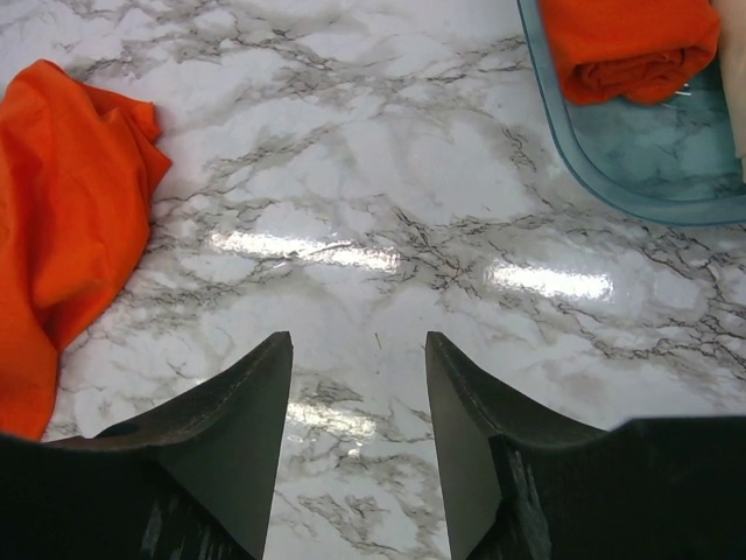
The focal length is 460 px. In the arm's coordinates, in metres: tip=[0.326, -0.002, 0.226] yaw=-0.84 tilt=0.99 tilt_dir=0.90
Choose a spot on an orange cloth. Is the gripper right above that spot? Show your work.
Orange cloth: at (82, 163)
Going straight down, the gripper lands at: (436, 332)
Gap right in the image ~ -0.300 m
Gap up in the image ~ 0.148 m
Image right, in the arm's axes = (cos(yaw), sin(yaw)) = (cos(-0.84), sin(-0.84)) = (0.667, -0.745)
Image up, in the arm's axes = (-sin(yaw), cos(yaw)) = (0.745, 0.667)
Move = gap right * image right + gap up * image up = -0.300 * (0.667, -0.745) + 0.148 * (0.745, 0.667) = (-0.090, 0.322) m
New position = tip + move = (0.326, -0.002) + (-0.090, 0.322) = (0.236, 0.320) m
Distance to move = sqrt((-0.090)**2 + 0.322**2) = 0.334 m
Lined up (within 0.02 m)? 0.334 >= 0.02, so no
